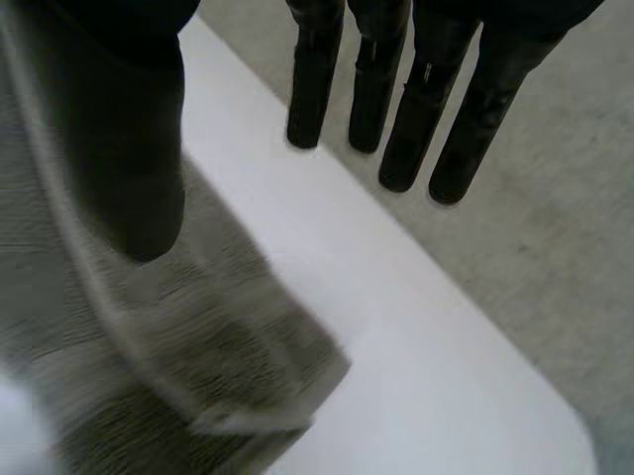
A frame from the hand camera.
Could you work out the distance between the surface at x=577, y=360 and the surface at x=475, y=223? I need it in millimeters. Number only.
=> 234
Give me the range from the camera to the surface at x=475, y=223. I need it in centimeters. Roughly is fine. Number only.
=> 57
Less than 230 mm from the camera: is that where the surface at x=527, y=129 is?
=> No.
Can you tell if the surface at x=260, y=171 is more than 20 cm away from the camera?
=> Yes.
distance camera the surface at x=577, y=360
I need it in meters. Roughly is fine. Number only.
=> 0.54
